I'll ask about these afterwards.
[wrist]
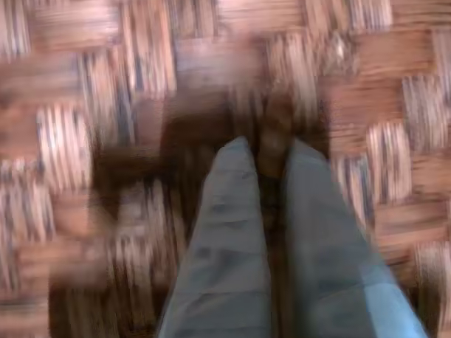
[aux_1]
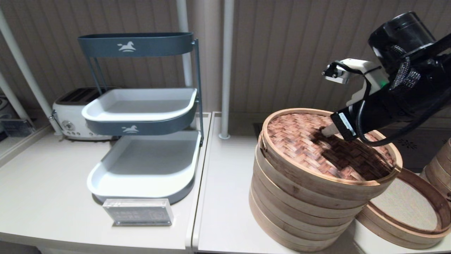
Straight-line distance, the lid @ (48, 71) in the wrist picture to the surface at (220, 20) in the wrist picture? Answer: Measured in 3D, the distance from the lid @ (48, 71) in the wrist picture to the surface at (220, 20) in the wrist picture is 5.0 cm.
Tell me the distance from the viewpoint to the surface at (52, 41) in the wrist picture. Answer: The estimated depth of the surface at (52, 41) in the wrist picture from the camera is 13.1 cm.
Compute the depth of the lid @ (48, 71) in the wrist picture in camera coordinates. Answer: The depth at the lid @ (48, 71) in the wrist picture is 13.1 cm.
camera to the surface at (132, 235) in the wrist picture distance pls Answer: The camera sees the surface at (132, 235) in the wrist picture at a depth of 13.7 cm.
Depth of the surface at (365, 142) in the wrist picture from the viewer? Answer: The z-distance from the camera to the surface at (365, 142) in the wrist picture is 13.8 cm.
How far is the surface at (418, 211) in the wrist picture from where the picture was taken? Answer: The distance from the camera to the surface at (418, 211) in the wrist picture is 14.3 cm.
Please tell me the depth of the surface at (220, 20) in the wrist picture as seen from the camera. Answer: The z-distance from the camera to the surface at (220, 20) in the wrist picture is 13.2 cm.
